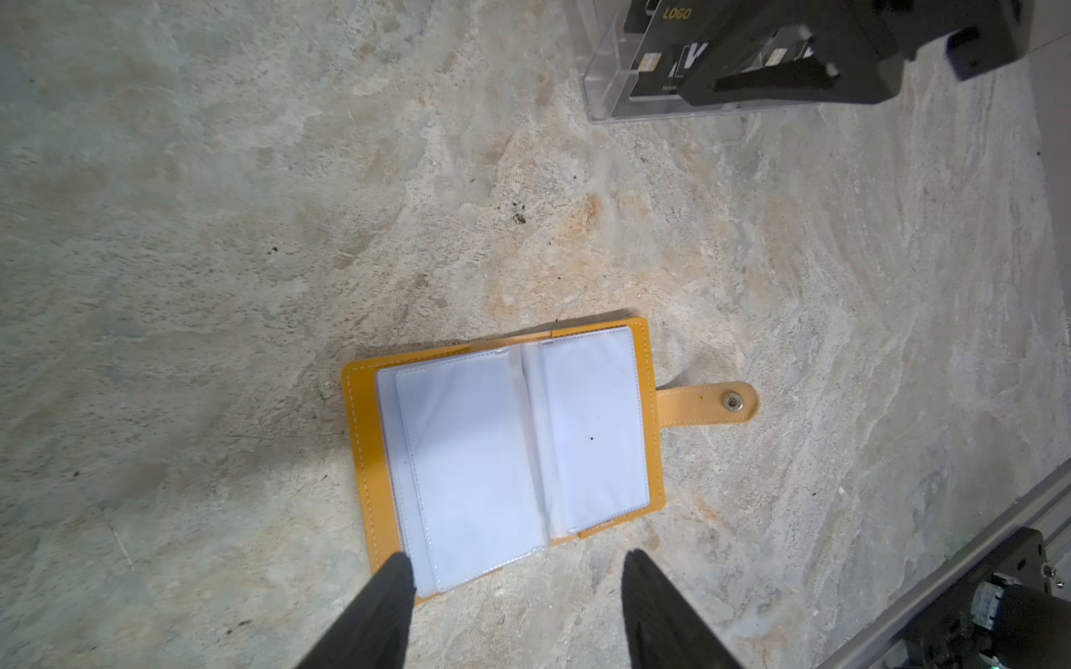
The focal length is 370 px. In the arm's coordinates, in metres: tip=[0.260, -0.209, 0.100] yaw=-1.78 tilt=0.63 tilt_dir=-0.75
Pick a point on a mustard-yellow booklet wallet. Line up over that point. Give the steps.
Mustard-yellow booklet wallet: pixel (507, 451)
Going straight down, the gripper lands at: (459, 481)
Gap right in the image: about 0.023 m
Gap up in the image: about 0.011 m
Image right, in the arm's axes = (cos(yaw), sin(yaw)) = (cos(-1.78), sin(-1.78)) = (-0.208, -0.978)
Image up, in the arm's axes = (-sin(yaw), cos(yaw)) = (0.978, -0.208)
Move = gap right * image right + gap up * image up = 0.023 * (-0.208, -0.978) + 0.011 * (0.978, -0.208) = (0.006, -0.025) m
Target = tip + move = (0.260, -0.209) + (0.006, -0.025) = (0.266, -0.234) m
Distance to move = sqrt(0.006^2 + (-0.025)^2) = 0.026 m
Lined up to begin with (within 0.02 m)? 0.026 >= 0.02, so no
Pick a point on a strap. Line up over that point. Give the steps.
Strap: pixel (693, 405)
Going straight down, the gripper lands at: (459, 481)
Gap right in the image: about 0.130 m
Gap up in the image: about 0.030 m
Image right, in the arm's axes = (cos(yaw), sin(yaw)) = (cos(-1.78), sin(-1.78)) = (-0.208, -0.978)
Image up, in the arm's axes = (-sin(yaw), cos(yaw)) = (0.978, -0.208)
Move = gap right * image right + gap up * image up = 0.130 * (-0.208, -0.978) + 0.030 * (0.978, -0.208) = (0.002, -0.133) m
Target = tip + move = (0.260, -0.209) + (0.002, -0.133) = (0.262, -0.342) m
Distance to move = sqrt(0.002^2 + (-0.133)^2) = 0.133 m
Lined up to begin with (within 0.02 m)? 0.133 >= 0.02, so no
